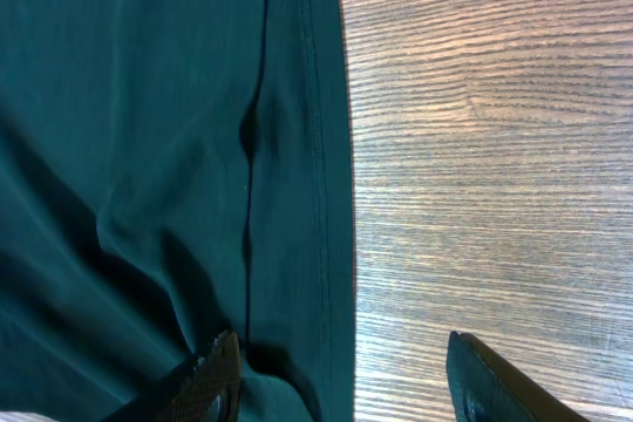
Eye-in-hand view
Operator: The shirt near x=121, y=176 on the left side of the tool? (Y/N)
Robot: Y
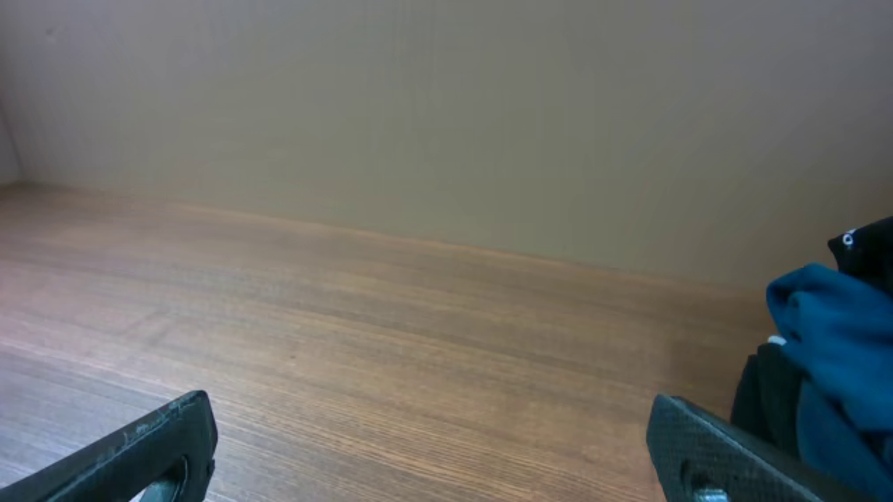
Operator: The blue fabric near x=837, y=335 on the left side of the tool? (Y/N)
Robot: N
